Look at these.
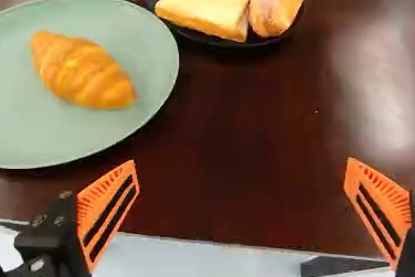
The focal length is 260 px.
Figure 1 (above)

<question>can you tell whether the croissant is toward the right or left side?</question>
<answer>Left.</answer>
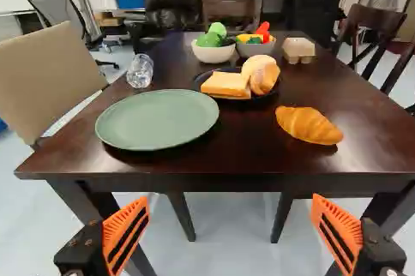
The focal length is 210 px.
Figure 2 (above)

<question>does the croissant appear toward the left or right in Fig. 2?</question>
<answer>Right.</answer>
